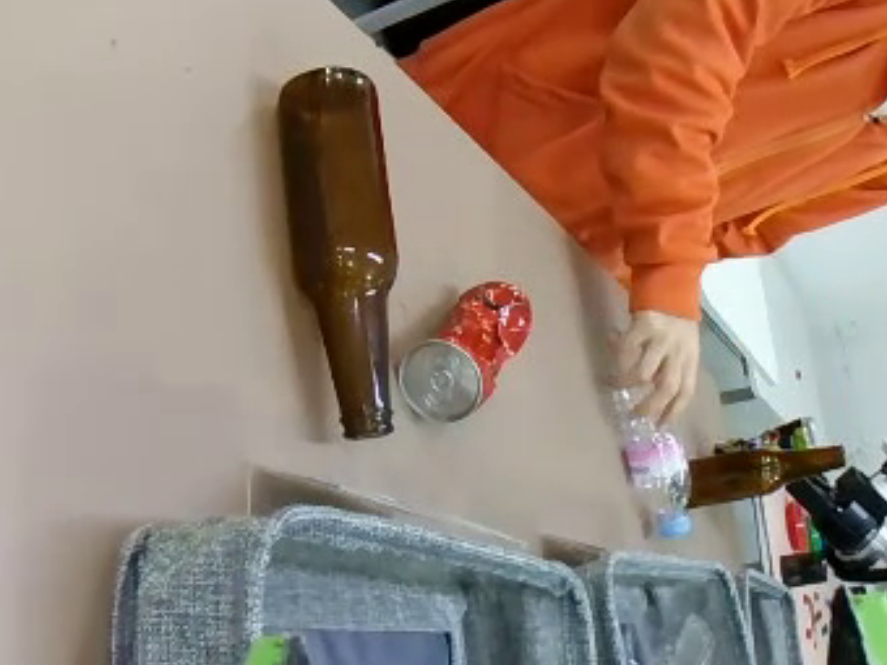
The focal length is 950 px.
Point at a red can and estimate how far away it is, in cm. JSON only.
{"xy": [463, 348], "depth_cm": 53.5}
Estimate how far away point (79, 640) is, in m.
0.309
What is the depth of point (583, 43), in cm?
92.5
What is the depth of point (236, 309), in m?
0.430
